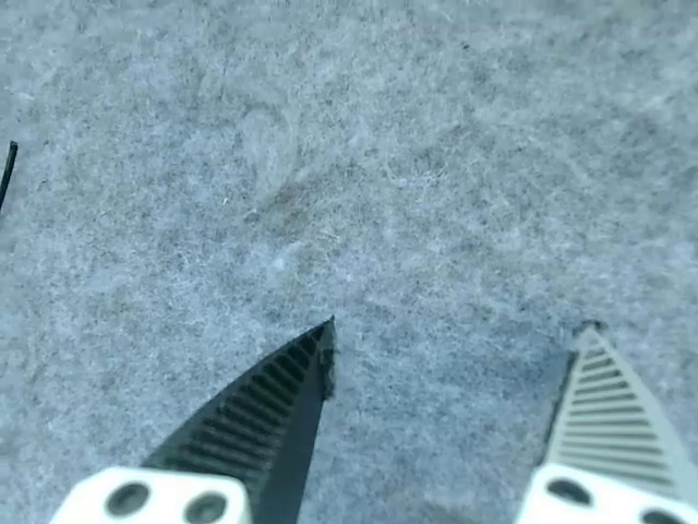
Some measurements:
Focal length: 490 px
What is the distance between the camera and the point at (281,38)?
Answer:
153 mm
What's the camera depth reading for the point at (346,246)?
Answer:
141 mm
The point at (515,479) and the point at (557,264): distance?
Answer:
55 mm
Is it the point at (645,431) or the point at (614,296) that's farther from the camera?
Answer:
the point at (614,296)
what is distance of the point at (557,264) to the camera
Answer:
123 mm
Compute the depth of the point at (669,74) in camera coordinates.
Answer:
118 mm
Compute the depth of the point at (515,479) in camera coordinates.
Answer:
123 mm
